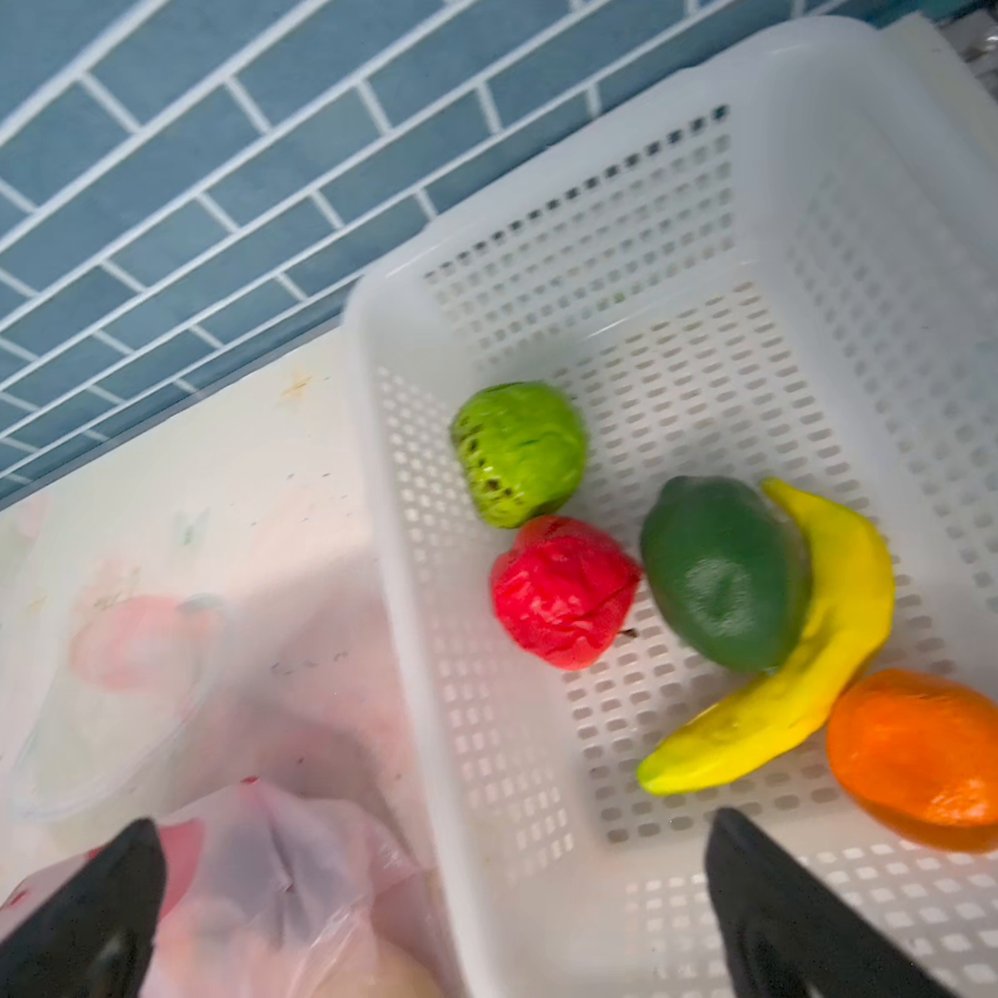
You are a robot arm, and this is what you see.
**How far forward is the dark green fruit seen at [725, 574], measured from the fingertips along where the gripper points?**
About 14.5 cm along the axis.

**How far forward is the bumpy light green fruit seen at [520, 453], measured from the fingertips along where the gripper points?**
About 21.1 cm along the axis.

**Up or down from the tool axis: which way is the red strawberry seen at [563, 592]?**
Move down.

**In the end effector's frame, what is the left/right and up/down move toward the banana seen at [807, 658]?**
You'd move 17.0 cm right and 7.5 cm down.

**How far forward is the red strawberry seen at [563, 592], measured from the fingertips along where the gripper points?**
About 16.0 cm along the axis.

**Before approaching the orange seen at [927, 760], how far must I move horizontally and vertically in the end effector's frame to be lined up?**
Go 18.8 cm right and 8.0 cm down.

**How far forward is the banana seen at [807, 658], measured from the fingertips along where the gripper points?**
About 13.4 cm along the axis.

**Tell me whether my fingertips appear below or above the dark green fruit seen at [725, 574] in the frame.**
The fingertips appear below the dark green fruit seen at [725, 574] in the frame.

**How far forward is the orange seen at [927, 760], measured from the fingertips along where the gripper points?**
About 8.7 cm along the axis.

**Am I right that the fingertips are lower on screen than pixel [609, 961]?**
No.

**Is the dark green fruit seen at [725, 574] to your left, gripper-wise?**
no

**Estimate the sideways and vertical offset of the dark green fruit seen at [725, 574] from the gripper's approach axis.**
Go 13.1 cm right and 4.2 cm down.

